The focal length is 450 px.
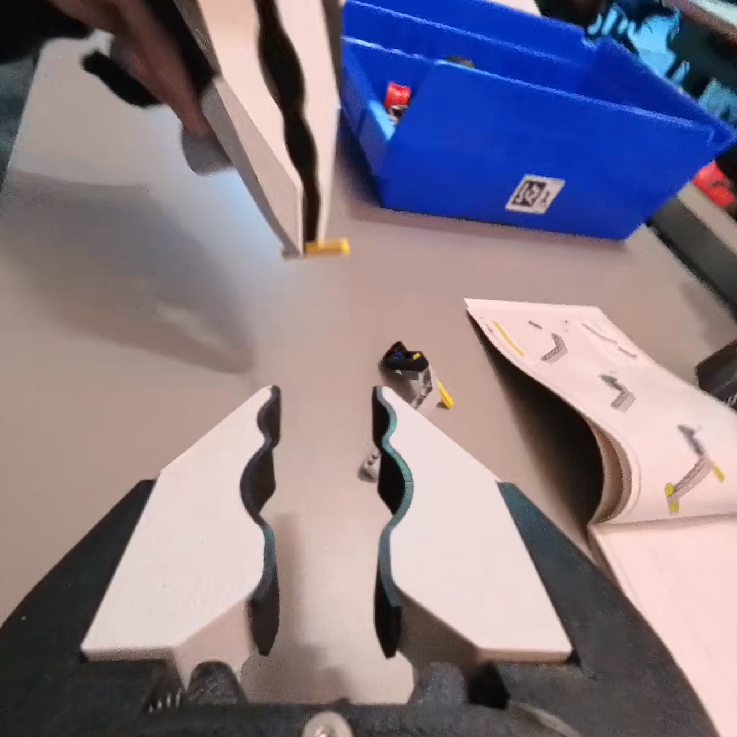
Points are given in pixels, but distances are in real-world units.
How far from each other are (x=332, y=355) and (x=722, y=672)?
0.24 m

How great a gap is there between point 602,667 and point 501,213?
0.41 meters

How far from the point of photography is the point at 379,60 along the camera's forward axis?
19.03 inches

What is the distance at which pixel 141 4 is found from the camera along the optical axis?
0.18 metres

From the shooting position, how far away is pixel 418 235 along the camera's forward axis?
1.247ft

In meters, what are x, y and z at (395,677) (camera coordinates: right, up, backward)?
(0.010, -0.119, -0.156)

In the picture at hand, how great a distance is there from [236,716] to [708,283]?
56.9 cm

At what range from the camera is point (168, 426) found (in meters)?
0.20

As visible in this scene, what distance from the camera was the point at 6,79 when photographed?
391 millimetres

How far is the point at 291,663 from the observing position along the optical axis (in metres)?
0.15

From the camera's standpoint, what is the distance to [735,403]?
1.005 ft

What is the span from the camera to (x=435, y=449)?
4.07 inches

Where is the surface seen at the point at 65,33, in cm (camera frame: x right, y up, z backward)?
(-15.1, 16.0, -23.1)

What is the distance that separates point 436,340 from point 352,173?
0.20 m

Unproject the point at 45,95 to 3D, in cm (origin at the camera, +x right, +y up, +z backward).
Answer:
(-24.8, 20.1, -34.9)

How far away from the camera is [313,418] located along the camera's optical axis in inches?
8.91
